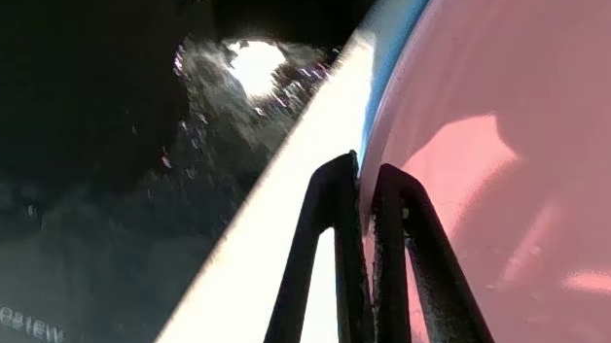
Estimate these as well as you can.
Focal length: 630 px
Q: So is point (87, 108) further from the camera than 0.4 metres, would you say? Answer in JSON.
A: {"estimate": false}
